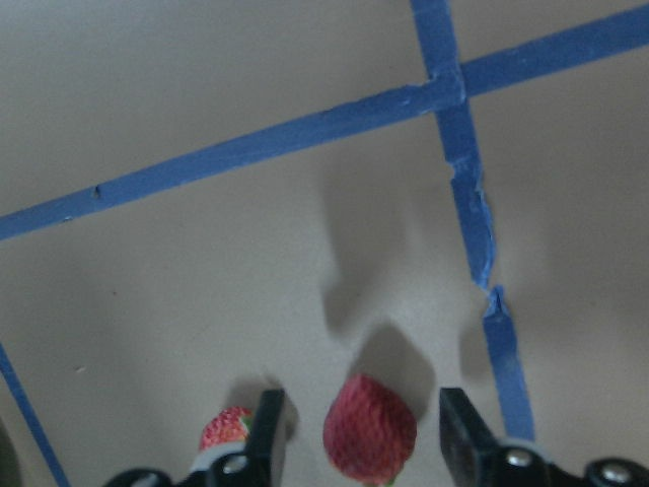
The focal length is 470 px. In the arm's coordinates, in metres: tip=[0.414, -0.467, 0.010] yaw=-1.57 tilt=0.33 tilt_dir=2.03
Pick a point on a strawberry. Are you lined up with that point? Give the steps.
Strawberry: at (370, 425)
Going straight down, the gripper lands at: (361, 414)
Error right in the image ≈ 0.005 m
Error up in the image ≈ 0.004 m
Image right, in the arm's axes = (cos(yaw), sin(yaw)) = (cos(-1.57), sin(-1.57)) = (0.001, -1.000)
Image up, in the arm's axes = (-sin(yaw), cos(yaw)) = (1.000, 0.001)
Move = error right × image right + error up × image up = 0.005 × (0.001, -1.000) + 0.004 × (1.000, 0.001) = (0.004, -0.005) m
Goal = tip + move = (0.414, -0.467) + (0.004, -0.005) = (0.418, -0.472) m
Distance to move = √(0.004² + (-0.005)²) = 0.006 m
Lined up (within 0.02 m)? 0.006 < 0.02, so yes
